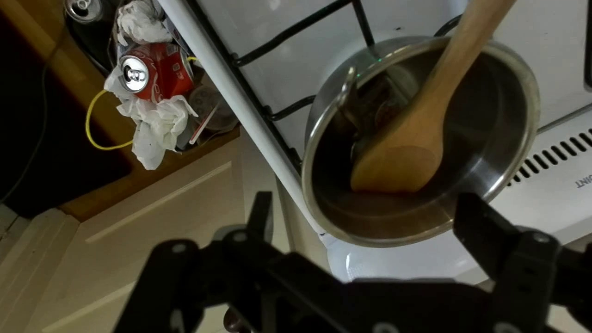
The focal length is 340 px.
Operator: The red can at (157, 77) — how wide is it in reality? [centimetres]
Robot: 10.2 centimetres
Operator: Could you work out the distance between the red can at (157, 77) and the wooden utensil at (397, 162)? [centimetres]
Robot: 39.1 centimetres
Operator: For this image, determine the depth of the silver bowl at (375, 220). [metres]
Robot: 0.291 metres
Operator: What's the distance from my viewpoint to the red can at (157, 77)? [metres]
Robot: 0.499 metres
